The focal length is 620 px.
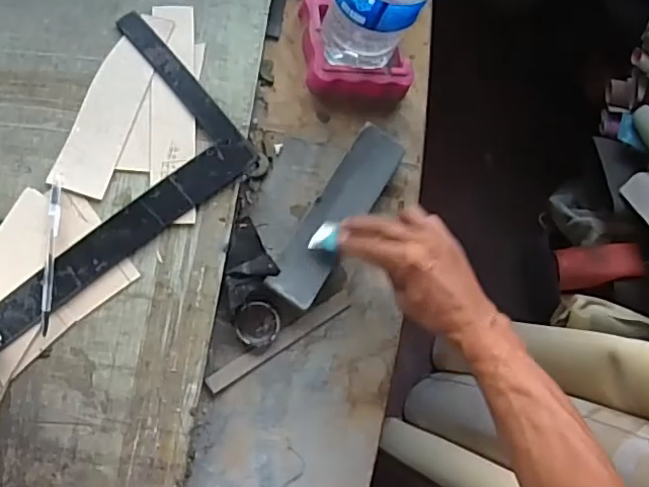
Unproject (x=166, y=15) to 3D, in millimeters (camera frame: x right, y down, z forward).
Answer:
(-149, -239, 596)

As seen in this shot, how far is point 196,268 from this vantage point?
569 millimetres

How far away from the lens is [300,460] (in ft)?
1.917

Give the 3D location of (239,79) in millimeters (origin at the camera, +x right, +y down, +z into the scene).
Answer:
(-78, -166, 606)

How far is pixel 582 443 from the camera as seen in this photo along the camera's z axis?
421 mm

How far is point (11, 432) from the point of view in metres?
0.499

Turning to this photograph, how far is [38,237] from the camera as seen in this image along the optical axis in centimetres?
53.2

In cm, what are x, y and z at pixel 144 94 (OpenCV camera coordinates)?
(-16.7, -14.9, 57.9)

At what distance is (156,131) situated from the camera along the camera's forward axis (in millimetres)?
577

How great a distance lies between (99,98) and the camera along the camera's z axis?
570 millimetres

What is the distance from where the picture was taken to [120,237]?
0.551m

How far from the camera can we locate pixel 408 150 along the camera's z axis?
653 millimetres
